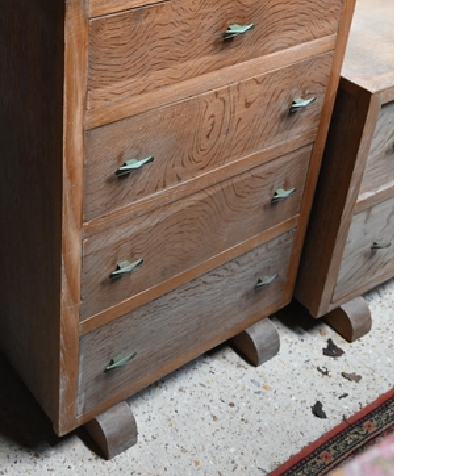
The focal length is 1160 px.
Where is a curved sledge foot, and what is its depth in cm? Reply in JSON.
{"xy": [113, 430], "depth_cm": 239.3}
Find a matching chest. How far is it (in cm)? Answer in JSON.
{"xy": [357, 176], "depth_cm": 247.9}
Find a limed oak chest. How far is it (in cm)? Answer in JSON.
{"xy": [133, 121], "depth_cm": 203.9}
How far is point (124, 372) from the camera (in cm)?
239.0
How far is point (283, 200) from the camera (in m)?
2.462
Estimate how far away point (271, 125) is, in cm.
228.9
